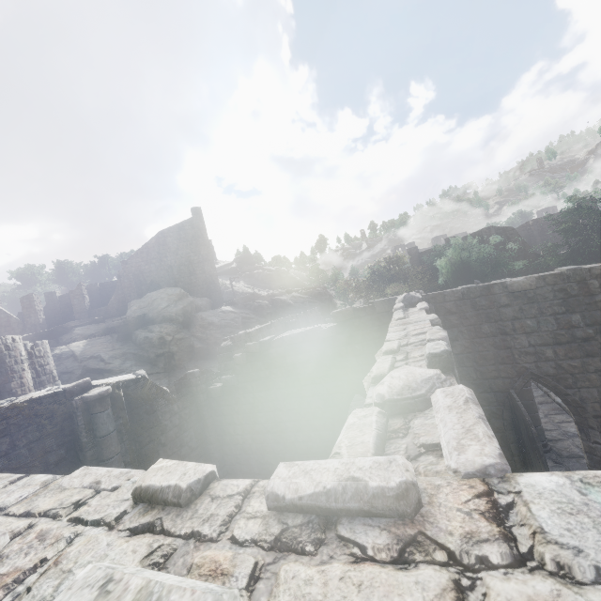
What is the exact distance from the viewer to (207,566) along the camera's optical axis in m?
1.02

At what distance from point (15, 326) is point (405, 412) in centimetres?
4373

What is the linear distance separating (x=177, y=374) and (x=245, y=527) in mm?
28954

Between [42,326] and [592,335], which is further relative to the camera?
[42,326]

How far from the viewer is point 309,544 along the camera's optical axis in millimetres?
1011

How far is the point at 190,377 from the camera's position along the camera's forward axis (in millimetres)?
12805

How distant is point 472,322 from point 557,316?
2057mm

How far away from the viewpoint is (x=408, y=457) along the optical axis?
1.32 metres

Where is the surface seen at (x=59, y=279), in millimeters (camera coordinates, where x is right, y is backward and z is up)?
(-63073, -78688, 5533)

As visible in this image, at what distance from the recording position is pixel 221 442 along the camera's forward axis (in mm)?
12852

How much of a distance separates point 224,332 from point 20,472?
23.2 m

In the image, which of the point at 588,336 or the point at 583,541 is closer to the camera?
the point at 583,541

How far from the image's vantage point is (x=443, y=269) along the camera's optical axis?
93.5ft

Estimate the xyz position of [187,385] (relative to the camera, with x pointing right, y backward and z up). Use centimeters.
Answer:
(-486, -1291, -365)

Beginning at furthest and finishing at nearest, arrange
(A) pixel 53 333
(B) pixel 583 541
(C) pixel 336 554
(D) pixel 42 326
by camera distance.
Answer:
1. (D) pixel 42 326
2. (A) pixel 53 333
3. (C) pixel 336 554
4. (B) pixel 583 541

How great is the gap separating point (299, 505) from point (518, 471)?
36.0ft

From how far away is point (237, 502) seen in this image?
51.6 inches

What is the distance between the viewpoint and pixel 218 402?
12789 mm

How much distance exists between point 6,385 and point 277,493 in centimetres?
1707

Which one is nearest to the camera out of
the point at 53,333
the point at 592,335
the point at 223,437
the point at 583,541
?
the point at 583,541

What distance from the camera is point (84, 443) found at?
8.21 meters

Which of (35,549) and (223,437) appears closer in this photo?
(35,549)

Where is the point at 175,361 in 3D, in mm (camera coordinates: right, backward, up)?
(-11479, -27516, -5546)
